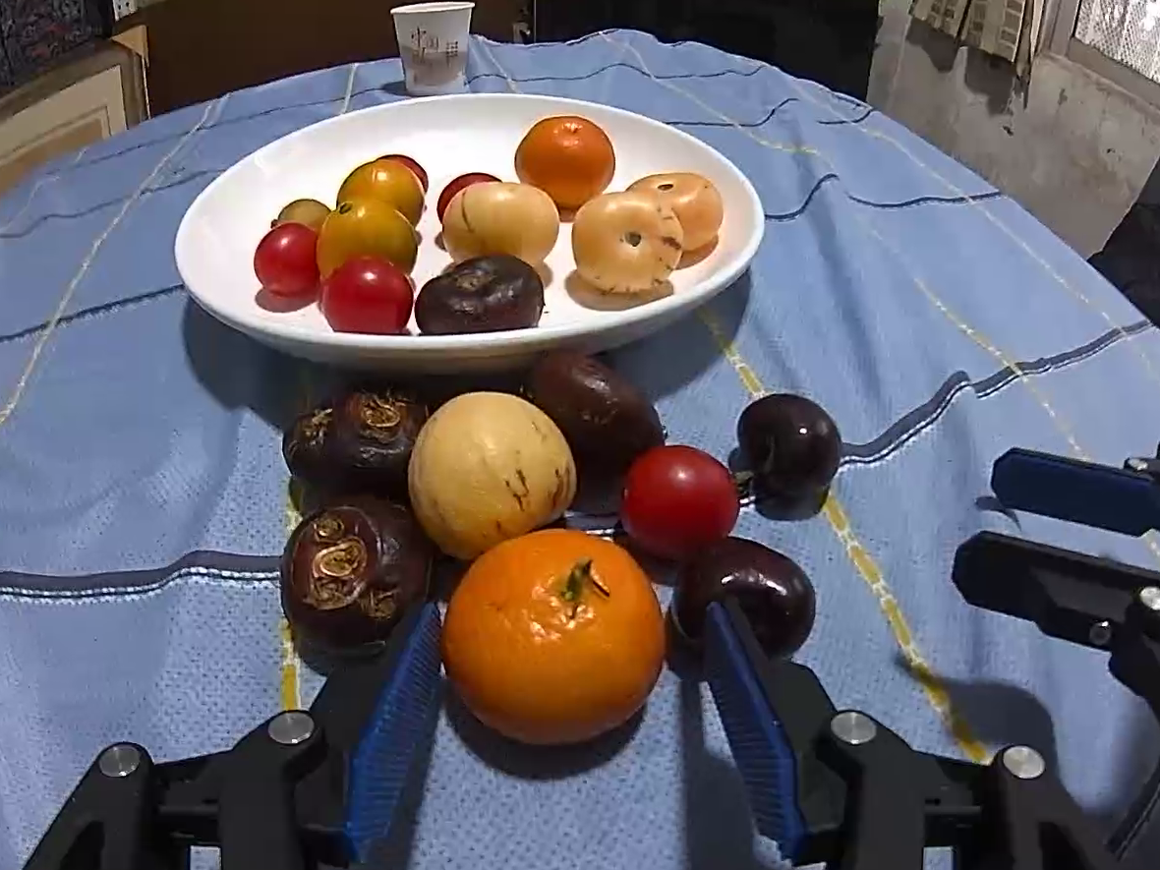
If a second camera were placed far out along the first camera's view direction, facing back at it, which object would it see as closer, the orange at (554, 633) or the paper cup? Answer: the paper cup
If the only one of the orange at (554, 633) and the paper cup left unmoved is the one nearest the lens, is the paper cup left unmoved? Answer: no
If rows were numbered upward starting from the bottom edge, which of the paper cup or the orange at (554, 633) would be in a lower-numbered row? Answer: the orange
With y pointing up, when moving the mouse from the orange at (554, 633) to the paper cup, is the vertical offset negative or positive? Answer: positive
